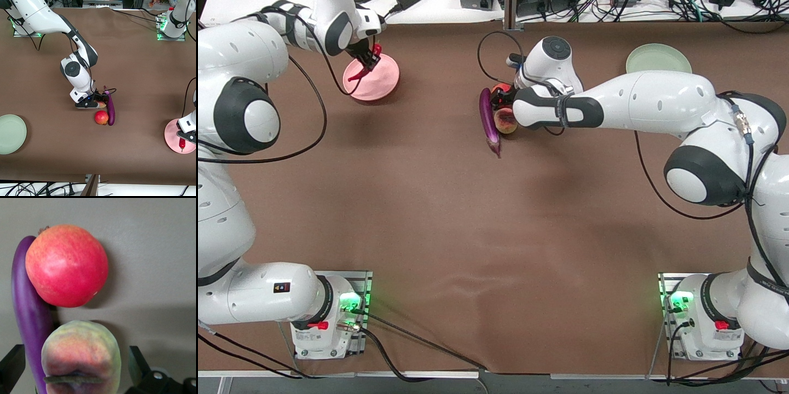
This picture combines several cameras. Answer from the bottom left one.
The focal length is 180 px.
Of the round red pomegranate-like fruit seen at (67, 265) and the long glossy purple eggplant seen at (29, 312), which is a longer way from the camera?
long glossy purple eggplant

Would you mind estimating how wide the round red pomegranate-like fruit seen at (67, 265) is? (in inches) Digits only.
2.9

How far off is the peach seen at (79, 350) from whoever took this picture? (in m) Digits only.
0.149

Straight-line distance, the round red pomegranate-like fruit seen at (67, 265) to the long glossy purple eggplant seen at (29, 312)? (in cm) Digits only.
7.2

